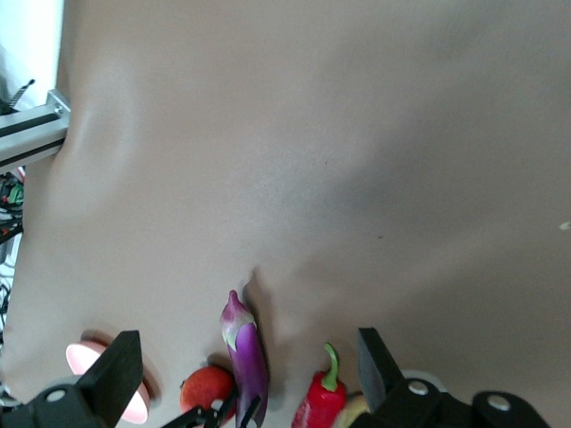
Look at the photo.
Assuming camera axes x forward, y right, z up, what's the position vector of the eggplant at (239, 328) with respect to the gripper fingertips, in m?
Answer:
(0.250, -0.029, -0.083)
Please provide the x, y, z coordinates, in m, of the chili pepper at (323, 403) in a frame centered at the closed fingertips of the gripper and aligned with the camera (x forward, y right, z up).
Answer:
(0.227, 0.064, -0.157)
